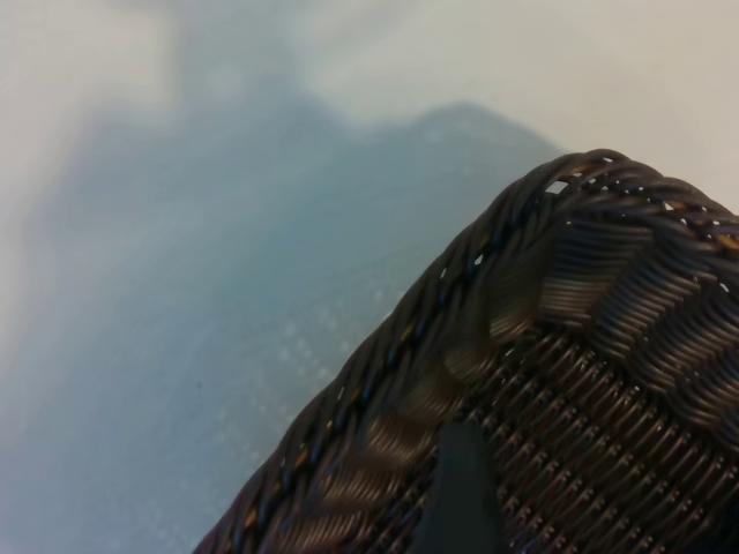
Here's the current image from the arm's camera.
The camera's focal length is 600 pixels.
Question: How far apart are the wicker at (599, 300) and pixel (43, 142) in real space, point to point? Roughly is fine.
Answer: 211 millimetres

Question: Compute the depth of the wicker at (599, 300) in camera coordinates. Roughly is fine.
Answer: 201 millimetres

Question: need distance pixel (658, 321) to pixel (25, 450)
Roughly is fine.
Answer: 234 millimetres

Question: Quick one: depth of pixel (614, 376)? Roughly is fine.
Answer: 209 millimetres

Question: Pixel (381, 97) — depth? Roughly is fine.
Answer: 225 millimetres

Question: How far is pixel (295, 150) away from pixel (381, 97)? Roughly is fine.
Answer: 38 millimetres

